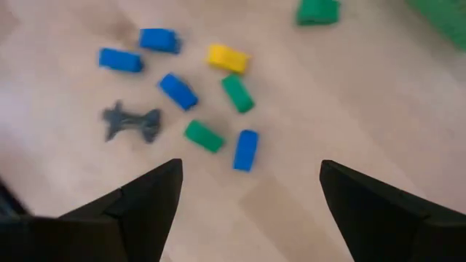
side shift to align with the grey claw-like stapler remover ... 12cm left
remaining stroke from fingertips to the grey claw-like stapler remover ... 14cm
